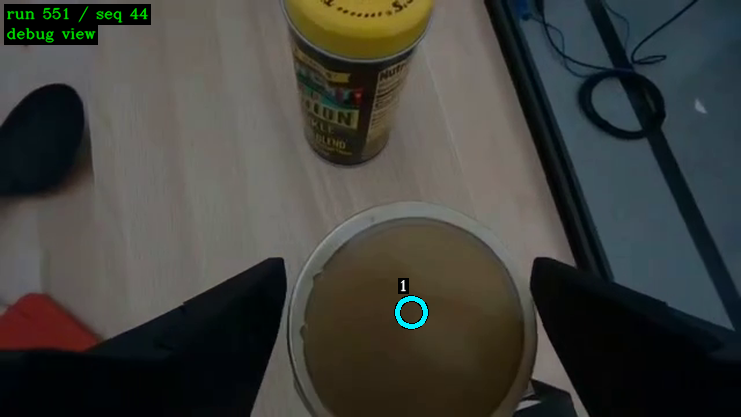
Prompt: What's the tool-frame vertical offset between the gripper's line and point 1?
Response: Go 0.2 centimeters down.

